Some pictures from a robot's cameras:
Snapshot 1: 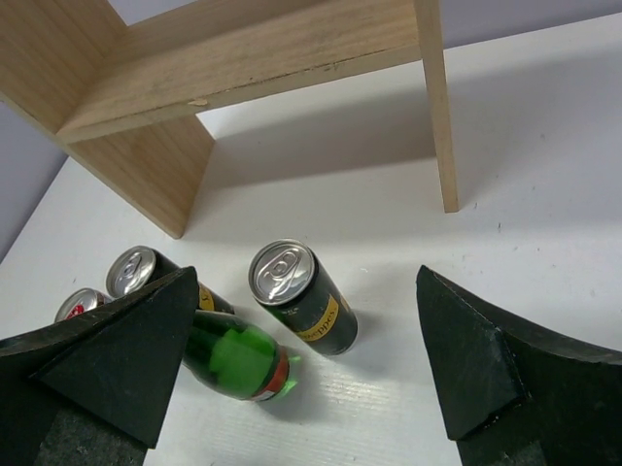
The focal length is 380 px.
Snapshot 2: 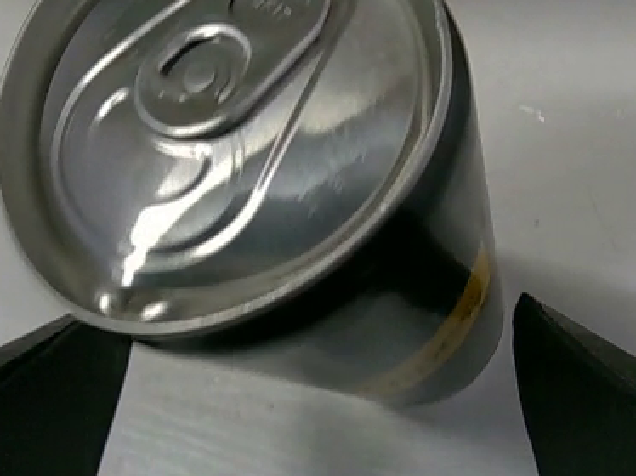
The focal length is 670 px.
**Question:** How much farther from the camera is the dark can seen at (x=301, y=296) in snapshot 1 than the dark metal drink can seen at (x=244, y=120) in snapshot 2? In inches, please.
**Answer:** 8.1 in

